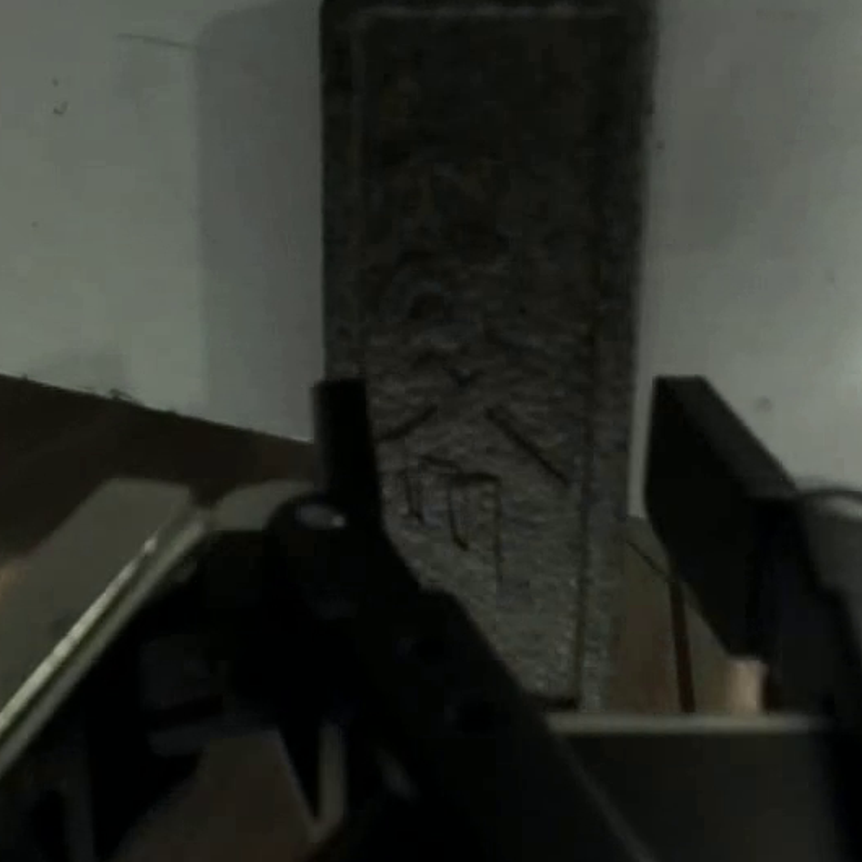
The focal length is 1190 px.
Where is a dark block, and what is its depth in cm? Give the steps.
Position in the image: (483, 222)
Edges: (323, 329), (635, 337)
Span in pixels = √((635 - 323)² + (337 - 329)²) = 312 px
Physical span ≈ 4.8 cm
Distance = focal length × physical span / span in pixels = 1190 × 4.8 / 312 = 18.3 cm
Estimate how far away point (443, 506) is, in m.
0.185
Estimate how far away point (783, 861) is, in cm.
8.3
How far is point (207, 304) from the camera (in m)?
0.230
